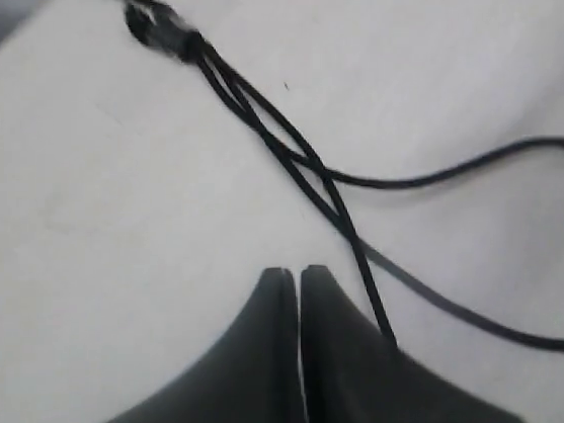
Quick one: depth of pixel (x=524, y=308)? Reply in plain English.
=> The camera is separated from pixel (x=524, y=308) by 30.6 centimeters.
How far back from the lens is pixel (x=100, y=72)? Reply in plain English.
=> Pixel (x=100, y=72) lies at roughly 40.3 centimeters from the camera.
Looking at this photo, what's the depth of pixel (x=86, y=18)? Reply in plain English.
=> Along the camera's viewing axis, pixel (x=86, y=18) is 42.2 centimeters out.
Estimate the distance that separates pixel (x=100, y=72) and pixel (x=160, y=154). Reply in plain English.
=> The 3D distance between pixel (x=100, y=72) and pixel (x=160, y=154) comes to 9.3 centimeters.
